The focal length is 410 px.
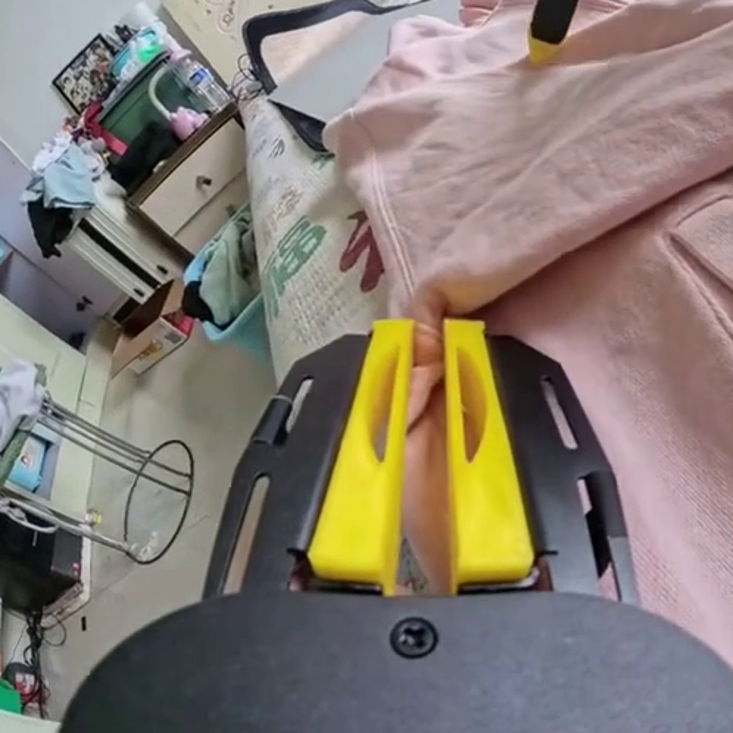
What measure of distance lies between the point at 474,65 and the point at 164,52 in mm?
1621

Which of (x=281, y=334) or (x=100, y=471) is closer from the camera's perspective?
(x=281, y=334)

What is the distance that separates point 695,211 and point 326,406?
13.8cm

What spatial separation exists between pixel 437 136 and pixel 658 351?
20.3 cm

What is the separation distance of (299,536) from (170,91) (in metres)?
1.881

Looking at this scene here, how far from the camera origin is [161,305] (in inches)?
64.87

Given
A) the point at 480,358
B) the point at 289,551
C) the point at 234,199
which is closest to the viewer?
the point at 289,551

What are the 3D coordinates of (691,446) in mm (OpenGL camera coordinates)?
(93, -27, -96)

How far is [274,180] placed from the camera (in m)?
0.558

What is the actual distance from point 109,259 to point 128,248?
0.377ft

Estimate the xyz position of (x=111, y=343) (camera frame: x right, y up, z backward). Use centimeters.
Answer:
(-156.2, 9.6, -227.9)

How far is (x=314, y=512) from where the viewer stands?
0.244 ft

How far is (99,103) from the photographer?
1.382 m

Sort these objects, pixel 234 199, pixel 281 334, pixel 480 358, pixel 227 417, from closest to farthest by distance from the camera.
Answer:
pixel 480 358 < pixel 281 334 < pixel 227 417 < pixel 234 199

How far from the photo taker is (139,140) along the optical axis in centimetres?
140.3

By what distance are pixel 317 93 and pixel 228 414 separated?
0.910 meters

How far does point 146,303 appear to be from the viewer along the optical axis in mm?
1765

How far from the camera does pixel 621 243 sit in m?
0.127

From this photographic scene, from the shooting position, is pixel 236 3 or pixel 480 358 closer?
pixel 480 358

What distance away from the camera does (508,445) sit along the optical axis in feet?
0.265

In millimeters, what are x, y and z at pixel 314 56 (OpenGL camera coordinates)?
(-204, 995, -1105)

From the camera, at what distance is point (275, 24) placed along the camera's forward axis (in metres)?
1.068

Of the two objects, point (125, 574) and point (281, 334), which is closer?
point (281, 334)
